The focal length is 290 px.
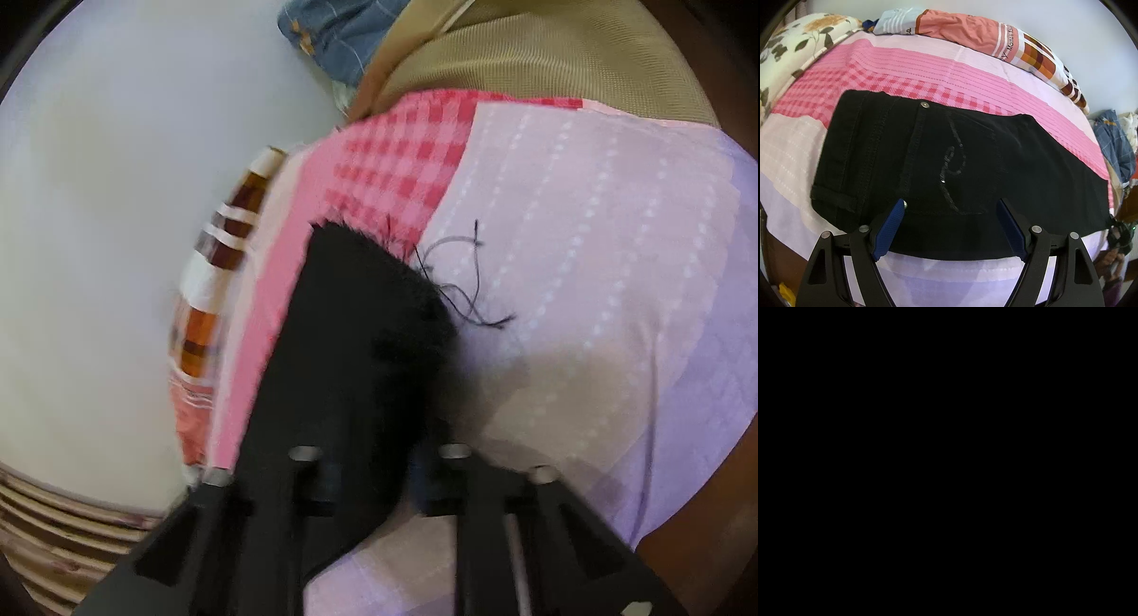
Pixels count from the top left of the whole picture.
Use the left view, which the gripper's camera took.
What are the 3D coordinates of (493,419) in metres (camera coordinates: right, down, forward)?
(0.042, 0.036, 0.097)

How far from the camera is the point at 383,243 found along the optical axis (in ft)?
0.56

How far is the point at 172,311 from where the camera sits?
26.30 inches

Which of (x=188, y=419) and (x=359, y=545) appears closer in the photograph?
(x=359, y=545)

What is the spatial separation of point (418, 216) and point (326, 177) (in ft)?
0.59

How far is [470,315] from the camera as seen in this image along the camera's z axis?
0.375ft

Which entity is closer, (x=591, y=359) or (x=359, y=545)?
(x=591, y=359)

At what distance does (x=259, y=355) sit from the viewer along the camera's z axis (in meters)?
0.35

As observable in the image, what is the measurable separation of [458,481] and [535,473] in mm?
22

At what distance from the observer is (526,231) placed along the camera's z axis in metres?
0.10

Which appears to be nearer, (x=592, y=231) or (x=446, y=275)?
(x=592, y=231)

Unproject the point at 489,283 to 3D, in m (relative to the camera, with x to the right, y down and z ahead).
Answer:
(0.044, -0.015, 0.109)

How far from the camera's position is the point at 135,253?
0.55 metres

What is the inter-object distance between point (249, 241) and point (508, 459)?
61.2cm

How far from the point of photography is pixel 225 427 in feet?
1.64

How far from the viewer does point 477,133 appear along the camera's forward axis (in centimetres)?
12.2

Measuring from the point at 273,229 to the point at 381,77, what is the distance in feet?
0.90
